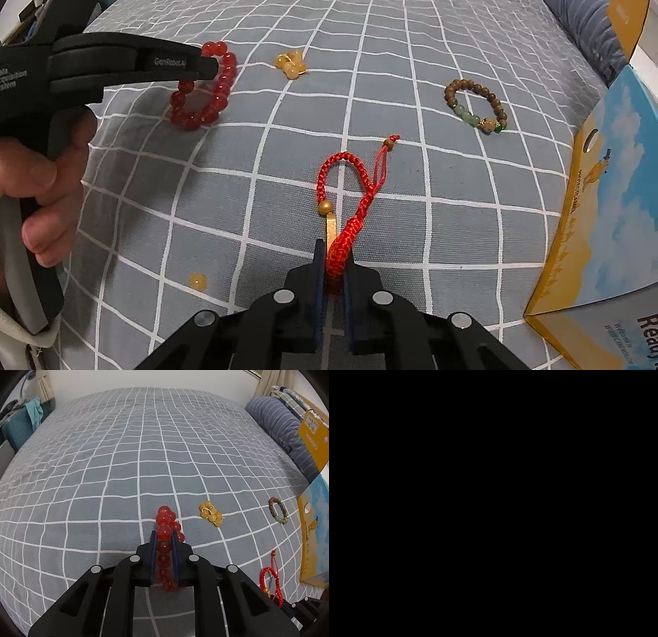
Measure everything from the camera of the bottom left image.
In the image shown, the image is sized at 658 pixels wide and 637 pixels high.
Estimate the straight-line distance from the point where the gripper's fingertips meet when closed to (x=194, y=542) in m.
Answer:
0.036

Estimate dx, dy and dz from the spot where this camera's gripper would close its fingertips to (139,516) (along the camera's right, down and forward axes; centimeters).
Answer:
(-2.8, -2.1, 1.5)

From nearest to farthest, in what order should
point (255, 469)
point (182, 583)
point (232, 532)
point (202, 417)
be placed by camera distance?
point (182, 583) < point (232, 532) < point (255, 469) < point (202, 417)

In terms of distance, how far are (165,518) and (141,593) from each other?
0.081 metres

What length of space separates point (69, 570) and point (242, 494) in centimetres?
27.0

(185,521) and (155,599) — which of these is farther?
(185,521)

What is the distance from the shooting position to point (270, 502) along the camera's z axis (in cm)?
17.5

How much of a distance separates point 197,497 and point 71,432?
1.481 feet

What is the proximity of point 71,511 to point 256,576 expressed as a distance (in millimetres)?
257

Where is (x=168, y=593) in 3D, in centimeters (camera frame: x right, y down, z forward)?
(0.4, 8.7, 10.3)

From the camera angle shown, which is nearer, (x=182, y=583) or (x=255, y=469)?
(x=182, y=583)

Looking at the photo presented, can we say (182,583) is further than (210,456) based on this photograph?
No

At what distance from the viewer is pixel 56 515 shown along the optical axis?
13.2cm

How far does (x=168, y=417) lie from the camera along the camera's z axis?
0.360 meters

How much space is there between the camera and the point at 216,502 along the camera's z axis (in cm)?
17.0

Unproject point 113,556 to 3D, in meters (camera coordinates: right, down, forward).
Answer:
(-0.053, 0.054, 0.117)

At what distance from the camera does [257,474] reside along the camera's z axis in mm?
227

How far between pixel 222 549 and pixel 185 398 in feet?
2.505

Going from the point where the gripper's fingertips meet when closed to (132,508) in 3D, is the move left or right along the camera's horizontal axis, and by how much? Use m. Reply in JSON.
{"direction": "left", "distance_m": 0.037}

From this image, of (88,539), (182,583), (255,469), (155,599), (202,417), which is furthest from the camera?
(202,417)

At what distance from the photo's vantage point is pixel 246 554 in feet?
0.411

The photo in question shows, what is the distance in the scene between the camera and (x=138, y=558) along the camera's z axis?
2.88 inches

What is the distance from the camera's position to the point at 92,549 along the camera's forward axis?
0.117 meters

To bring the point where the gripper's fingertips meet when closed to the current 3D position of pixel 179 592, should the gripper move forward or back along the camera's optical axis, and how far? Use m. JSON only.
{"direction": "back", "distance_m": 0.026}

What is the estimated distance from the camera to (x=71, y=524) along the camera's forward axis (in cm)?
12.8

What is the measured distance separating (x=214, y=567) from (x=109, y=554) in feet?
0.337

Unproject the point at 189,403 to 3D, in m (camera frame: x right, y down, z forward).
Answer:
(0.137, -0.533, 0.497)
